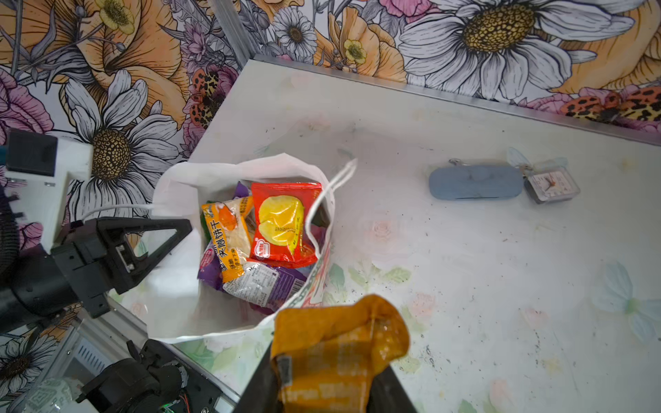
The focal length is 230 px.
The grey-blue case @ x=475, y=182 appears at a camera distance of 43cm.
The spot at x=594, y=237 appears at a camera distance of 40cm.
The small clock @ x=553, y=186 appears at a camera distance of 41cm.
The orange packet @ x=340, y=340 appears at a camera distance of 6cm.
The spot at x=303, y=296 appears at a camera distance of 23cm.
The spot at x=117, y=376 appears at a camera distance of 35cm.
